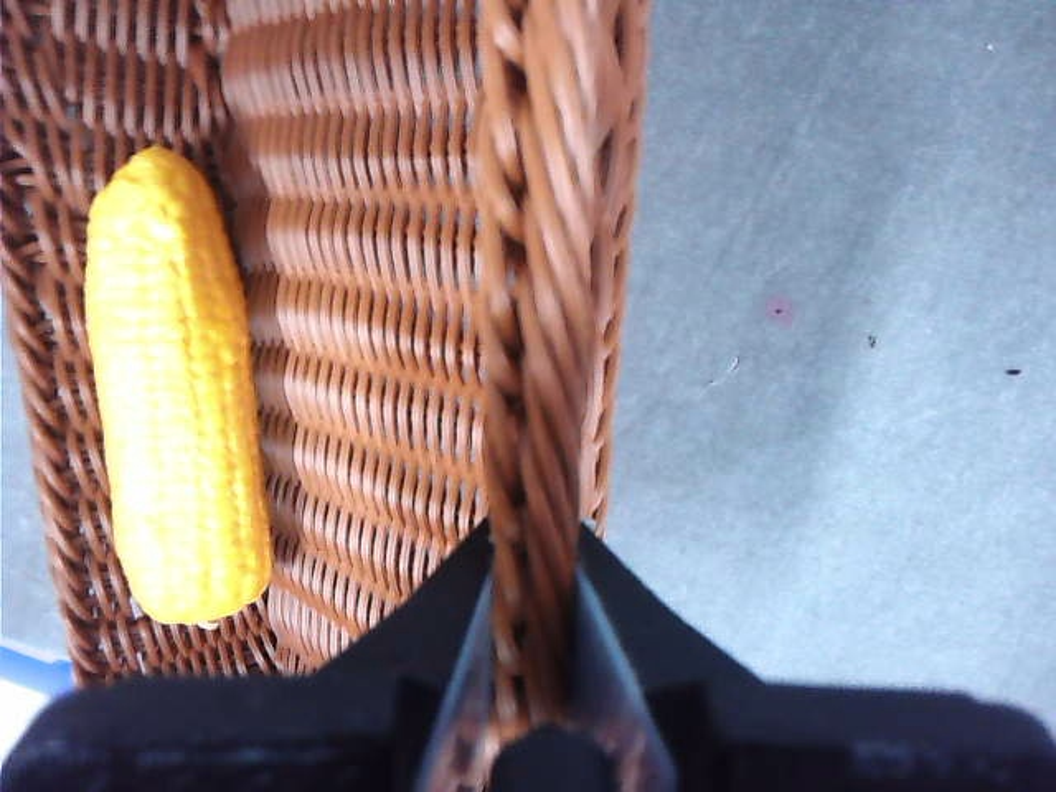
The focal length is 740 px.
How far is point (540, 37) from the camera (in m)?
0.093
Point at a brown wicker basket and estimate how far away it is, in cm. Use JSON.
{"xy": [431, 223], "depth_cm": 18.2}
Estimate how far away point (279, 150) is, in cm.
21.4
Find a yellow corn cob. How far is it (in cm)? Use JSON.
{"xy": [162, 289], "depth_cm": 20.8}
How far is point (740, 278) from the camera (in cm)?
30.0
